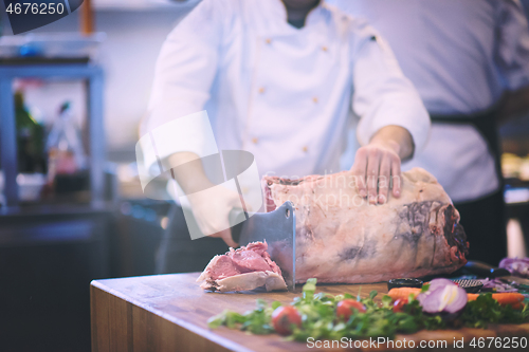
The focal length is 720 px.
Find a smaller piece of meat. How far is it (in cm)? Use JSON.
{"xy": [242, 271], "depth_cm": 133.1}
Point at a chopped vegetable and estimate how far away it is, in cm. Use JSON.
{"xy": [442, 297], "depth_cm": 112.0}
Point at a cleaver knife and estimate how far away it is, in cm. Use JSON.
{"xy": [273, 236], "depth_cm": 138.1}
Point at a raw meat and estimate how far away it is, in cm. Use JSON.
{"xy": [371, 229], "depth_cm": 141.7}
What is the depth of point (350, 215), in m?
1.42
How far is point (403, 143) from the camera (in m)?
1.63
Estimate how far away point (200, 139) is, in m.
1.56
